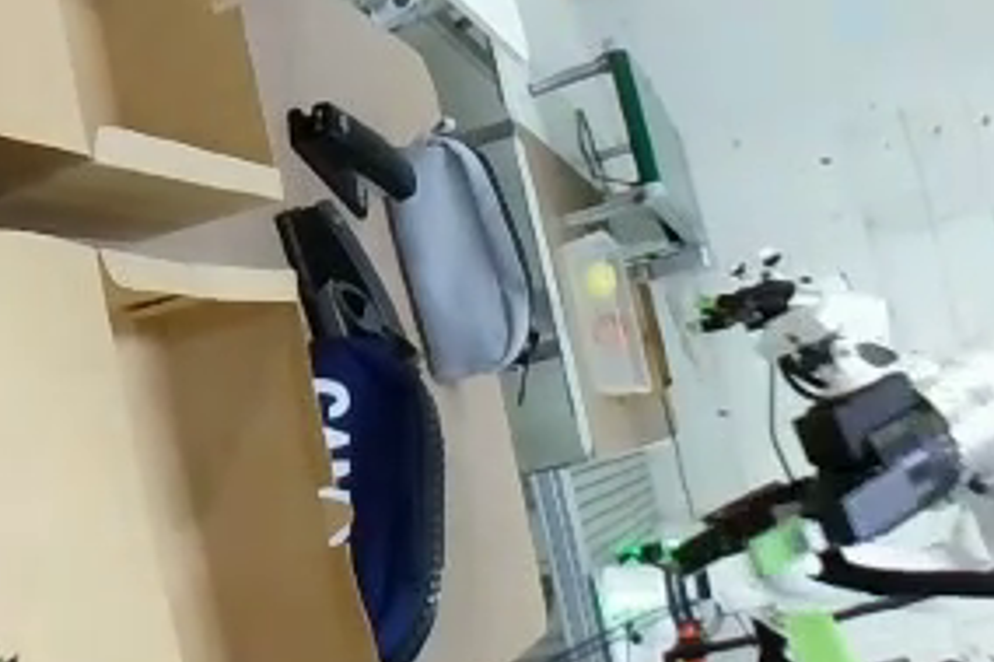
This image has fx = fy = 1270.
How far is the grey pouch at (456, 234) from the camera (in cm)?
116.0
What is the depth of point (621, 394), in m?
2.339
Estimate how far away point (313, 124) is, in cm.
92.2
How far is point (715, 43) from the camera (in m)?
3.482
